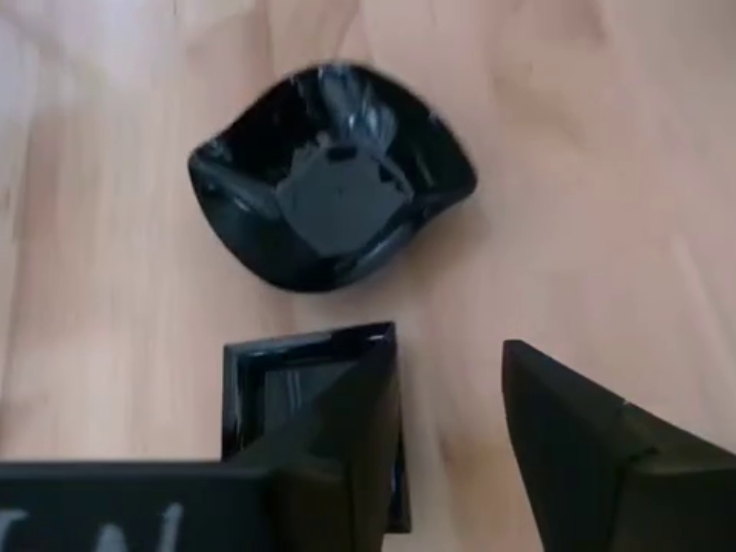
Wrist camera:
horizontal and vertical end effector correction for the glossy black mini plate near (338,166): 1.4 inches left, 1.3 inches up
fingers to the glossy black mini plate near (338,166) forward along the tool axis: 3.4 inches
